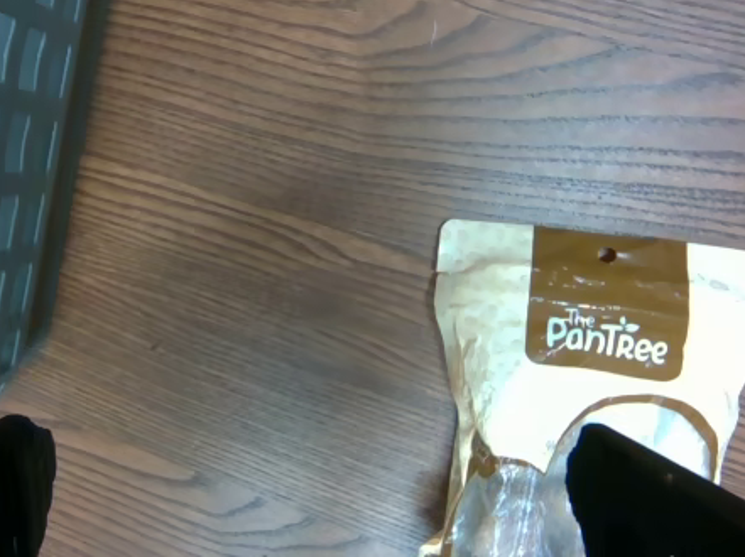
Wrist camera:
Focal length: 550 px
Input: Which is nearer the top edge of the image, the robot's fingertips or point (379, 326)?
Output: point (379, 326)
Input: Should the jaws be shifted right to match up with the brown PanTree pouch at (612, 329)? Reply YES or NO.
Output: YES
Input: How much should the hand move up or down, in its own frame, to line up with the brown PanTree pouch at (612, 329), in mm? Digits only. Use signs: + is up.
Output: -67
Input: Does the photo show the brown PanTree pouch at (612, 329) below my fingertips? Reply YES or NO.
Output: NO
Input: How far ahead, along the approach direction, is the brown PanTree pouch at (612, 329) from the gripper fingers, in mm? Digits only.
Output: 136
